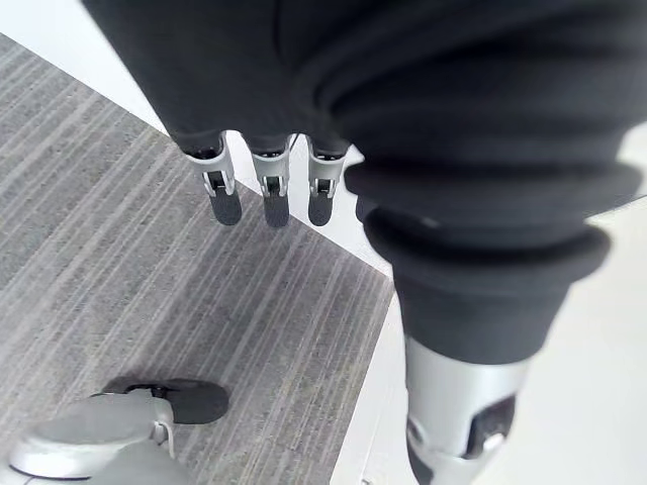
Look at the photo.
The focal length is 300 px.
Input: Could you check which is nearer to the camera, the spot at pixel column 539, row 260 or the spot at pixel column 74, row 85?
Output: spot at pixel column 539, row 260
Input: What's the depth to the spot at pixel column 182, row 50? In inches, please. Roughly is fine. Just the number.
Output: 3
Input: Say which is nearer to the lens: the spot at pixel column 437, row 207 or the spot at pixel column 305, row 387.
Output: spot at pixel column 437, row 207
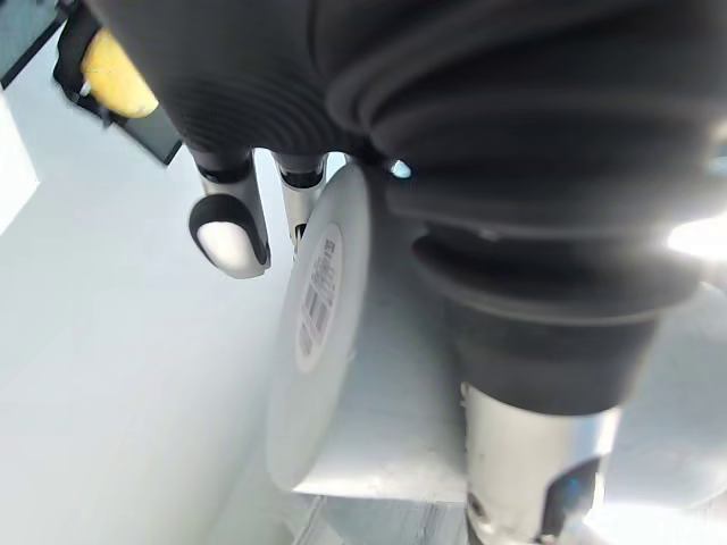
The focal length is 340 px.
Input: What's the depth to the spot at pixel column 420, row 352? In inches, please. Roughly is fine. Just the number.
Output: 3
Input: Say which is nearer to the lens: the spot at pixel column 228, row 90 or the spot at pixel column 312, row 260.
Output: spot at pixel column 228, row 90
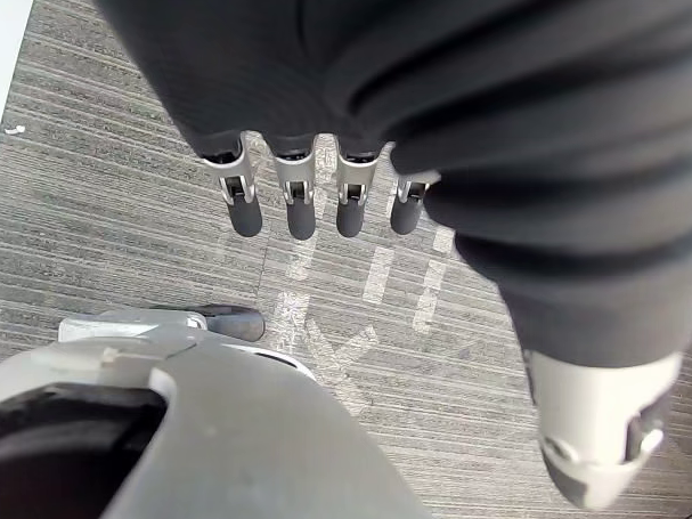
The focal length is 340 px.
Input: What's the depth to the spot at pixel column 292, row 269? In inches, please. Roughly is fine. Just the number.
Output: 24
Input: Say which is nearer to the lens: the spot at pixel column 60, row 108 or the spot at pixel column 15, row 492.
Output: spot at pixel column 15, row 492
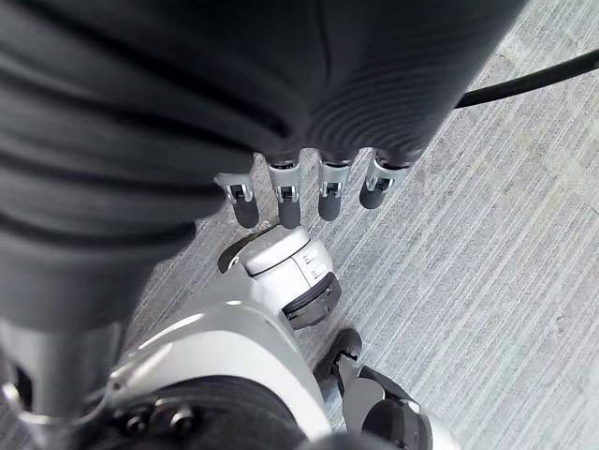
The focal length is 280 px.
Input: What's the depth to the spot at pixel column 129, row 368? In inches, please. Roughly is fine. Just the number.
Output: 5
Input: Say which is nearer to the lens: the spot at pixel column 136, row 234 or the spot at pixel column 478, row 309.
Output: spot at pixel column 136, row 234
